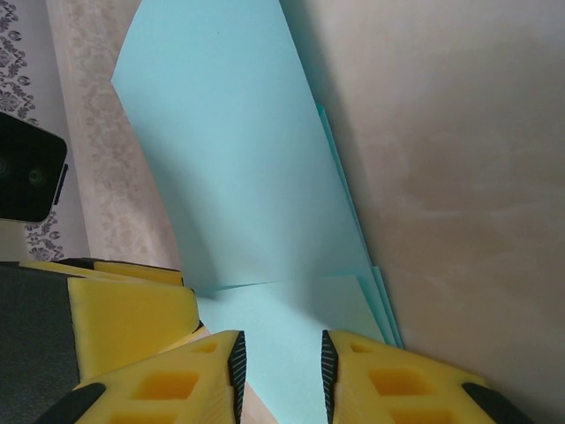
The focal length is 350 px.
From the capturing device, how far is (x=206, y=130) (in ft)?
0.400

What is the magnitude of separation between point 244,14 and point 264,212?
5.8cm

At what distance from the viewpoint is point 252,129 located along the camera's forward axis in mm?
107

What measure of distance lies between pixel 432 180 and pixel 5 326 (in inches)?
4.88

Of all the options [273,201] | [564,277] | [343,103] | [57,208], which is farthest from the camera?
[57,208]

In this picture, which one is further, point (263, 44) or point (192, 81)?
point (192, 81)

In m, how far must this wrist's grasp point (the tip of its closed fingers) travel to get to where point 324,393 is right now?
0.019

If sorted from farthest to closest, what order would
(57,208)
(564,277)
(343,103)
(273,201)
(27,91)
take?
(57,208), (27,91), (273,201), (343,103), (564,277)

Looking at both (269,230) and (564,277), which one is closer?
(564,277)

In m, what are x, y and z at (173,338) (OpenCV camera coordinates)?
(-0.037, 0.041, 0.116)

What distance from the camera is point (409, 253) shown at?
0.076 metres

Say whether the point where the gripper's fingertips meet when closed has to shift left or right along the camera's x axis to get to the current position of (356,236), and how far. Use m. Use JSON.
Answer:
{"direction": "right", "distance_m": 0.017}

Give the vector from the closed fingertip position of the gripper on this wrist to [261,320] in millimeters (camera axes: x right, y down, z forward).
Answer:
(-8, 0, 26)

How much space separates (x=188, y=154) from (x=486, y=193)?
10.3 centimetres

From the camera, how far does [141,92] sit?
150 mm

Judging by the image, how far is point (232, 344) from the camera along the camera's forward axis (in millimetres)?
82

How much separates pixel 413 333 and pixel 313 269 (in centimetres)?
3.0

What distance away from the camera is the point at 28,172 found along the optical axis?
15.4 cm

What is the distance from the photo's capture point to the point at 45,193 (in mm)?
164

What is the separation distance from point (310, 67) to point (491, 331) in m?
0.073

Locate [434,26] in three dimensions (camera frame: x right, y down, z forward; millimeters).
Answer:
(28, -35, 63)

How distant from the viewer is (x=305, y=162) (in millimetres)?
95

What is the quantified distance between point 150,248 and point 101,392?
197 mm

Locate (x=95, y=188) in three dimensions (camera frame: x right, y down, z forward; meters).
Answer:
(-0.216, -0.032, 0.399)

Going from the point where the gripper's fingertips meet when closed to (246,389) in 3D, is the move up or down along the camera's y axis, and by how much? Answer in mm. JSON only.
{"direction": "down", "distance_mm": 44}

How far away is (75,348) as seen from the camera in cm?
10.0
